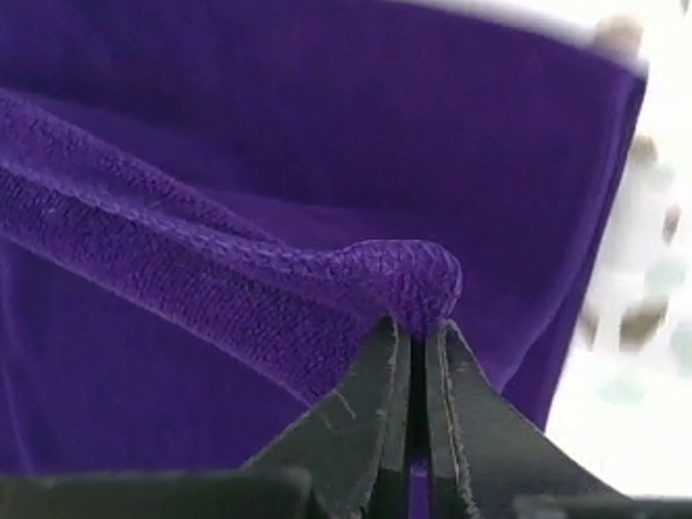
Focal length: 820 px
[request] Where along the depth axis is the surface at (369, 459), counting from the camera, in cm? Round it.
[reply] 8cm.
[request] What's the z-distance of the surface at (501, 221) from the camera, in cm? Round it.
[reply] 30cm.
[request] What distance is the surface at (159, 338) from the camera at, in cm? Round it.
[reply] 35cm.
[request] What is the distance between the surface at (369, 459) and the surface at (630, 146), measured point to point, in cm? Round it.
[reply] 24cm.
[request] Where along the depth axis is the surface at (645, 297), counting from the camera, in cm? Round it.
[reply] 30cm.
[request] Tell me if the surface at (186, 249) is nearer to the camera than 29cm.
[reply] Yes.
